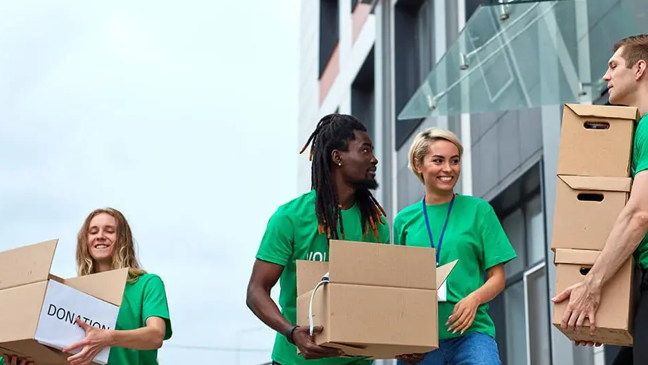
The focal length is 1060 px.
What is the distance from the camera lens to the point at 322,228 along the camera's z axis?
4.51m

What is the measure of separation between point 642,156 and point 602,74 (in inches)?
154

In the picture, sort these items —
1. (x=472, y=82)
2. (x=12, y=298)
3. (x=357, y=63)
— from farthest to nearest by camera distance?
(x=357, y=63) → (x=472, y=82) → (x=12, y=298)

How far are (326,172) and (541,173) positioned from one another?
5.04m

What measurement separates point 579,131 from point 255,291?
4.81 feet

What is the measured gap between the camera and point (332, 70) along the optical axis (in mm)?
20775

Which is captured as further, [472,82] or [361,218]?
[472,82]

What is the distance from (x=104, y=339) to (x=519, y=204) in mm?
6678

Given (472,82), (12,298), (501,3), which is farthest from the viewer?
(472,82)

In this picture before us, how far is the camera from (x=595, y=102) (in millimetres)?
8061

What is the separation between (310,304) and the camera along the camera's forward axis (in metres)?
4.06

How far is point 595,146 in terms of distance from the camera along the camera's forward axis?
4098 mm

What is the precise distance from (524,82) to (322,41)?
14.1m

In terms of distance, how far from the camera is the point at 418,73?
15.1 metres

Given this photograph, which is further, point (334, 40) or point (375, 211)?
point (334, 40)

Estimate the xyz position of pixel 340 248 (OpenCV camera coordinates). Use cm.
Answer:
(6, 25, 398)

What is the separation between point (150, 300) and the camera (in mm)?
5034

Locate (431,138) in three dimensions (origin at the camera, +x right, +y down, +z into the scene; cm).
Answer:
(51, -21, 502)

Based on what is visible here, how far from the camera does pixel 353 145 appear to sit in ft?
15.2

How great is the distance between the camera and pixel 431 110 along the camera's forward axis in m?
9.14

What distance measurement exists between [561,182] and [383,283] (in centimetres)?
79

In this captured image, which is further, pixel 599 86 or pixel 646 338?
pixel 599 86

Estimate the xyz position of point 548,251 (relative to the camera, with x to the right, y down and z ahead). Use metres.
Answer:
(1.94, 0.60, 9.21)
